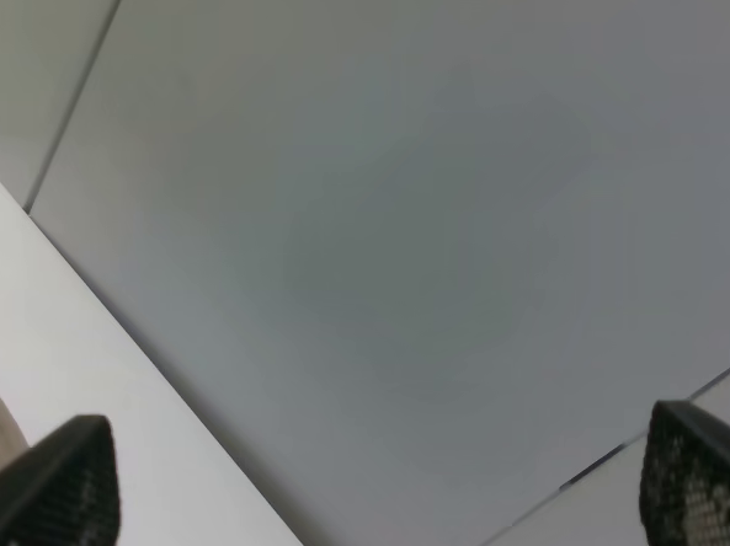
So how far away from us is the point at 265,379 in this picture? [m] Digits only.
0.509
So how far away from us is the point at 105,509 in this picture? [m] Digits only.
0.113
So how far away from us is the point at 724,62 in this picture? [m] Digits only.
0.305
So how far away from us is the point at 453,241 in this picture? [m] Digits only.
0.394
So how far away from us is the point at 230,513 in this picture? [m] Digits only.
0.492
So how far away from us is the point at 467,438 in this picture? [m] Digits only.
0.429
